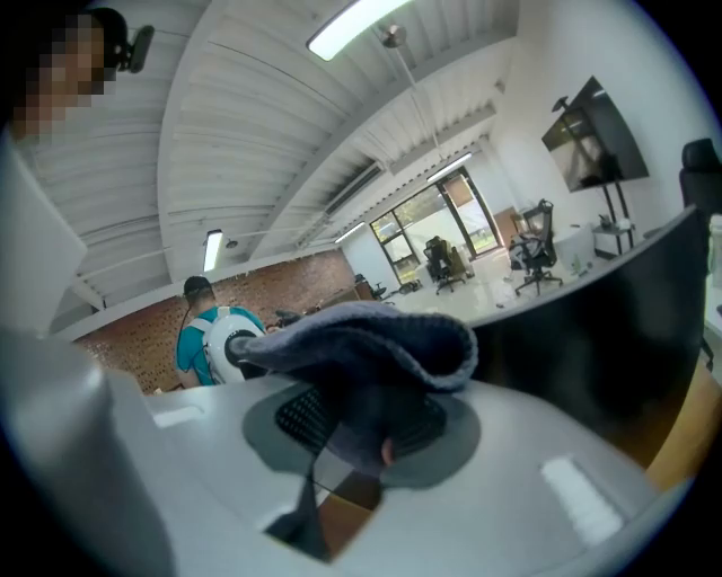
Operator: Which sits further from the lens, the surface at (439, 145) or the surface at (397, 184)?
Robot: surface at (397, 184)
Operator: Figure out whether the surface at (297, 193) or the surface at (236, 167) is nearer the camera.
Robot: surface at (236, 167)
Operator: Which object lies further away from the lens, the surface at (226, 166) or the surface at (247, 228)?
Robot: surface at (247, 228)
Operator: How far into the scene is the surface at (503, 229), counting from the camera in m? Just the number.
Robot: 3.41
